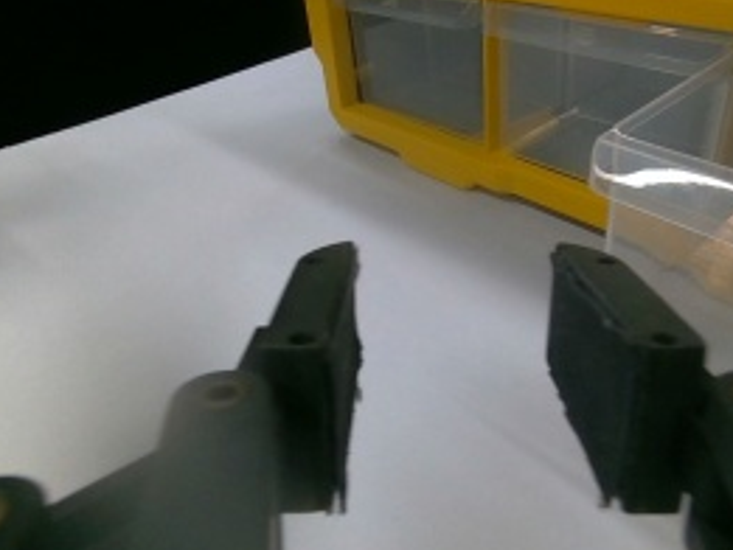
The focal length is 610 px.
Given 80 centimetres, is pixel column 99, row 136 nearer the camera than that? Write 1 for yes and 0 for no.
1
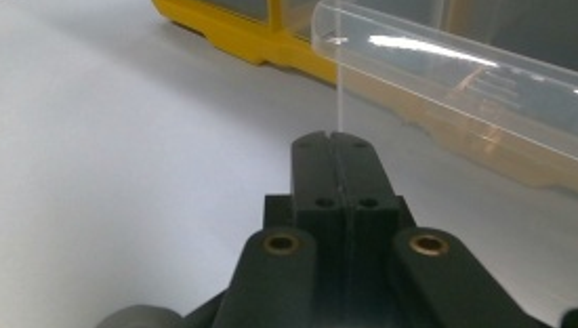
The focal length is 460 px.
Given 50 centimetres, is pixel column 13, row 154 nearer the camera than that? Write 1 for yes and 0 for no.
1
